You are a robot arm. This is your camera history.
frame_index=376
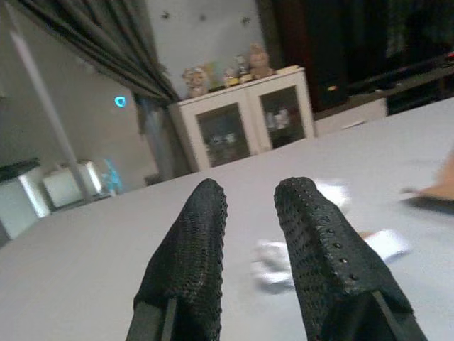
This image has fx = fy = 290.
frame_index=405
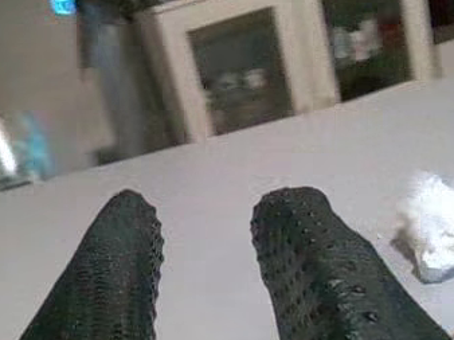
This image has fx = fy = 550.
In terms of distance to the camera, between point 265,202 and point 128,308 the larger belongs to point 265,202.
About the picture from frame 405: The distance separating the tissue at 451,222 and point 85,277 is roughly 27.6 cm.
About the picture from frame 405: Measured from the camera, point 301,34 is 127.9 cm away.
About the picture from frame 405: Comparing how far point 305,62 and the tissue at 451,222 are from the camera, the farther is point 305,62.
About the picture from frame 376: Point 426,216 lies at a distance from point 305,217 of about 30.5 cm.
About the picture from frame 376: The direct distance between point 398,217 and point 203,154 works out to 100.7 cm.
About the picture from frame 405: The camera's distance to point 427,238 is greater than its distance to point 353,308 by 24.4 cm.
